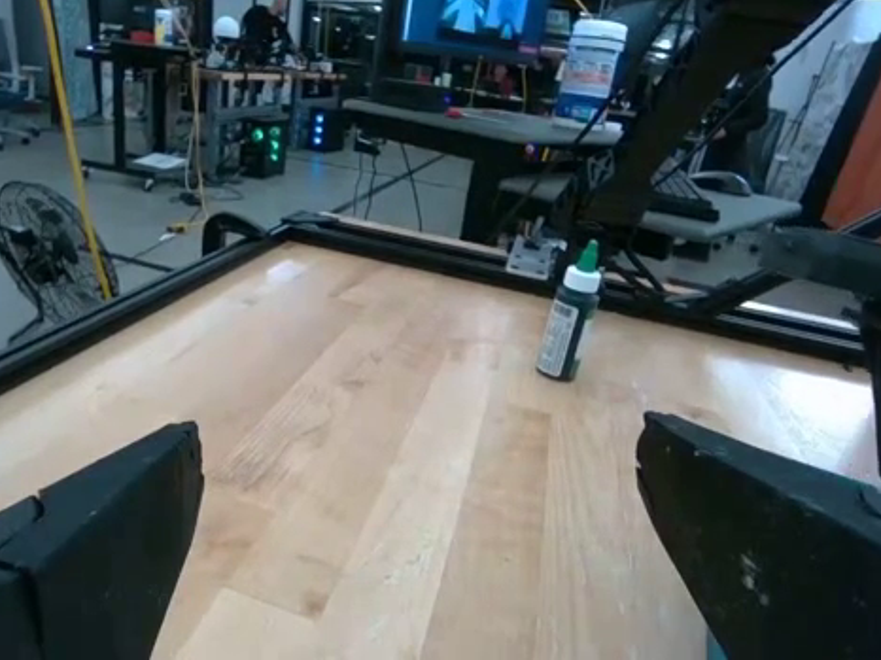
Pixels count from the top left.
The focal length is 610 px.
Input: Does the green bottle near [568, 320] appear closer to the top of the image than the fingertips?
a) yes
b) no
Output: a
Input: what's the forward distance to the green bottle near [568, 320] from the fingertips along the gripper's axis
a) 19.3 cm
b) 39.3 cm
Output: b
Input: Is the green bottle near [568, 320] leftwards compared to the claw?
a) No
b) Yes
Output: a
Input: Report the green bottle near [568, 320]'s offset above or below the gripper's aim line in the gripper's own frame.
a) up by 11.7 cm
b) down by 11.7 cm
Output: b
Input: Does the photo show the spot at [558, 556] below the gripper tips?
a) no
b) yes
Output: b
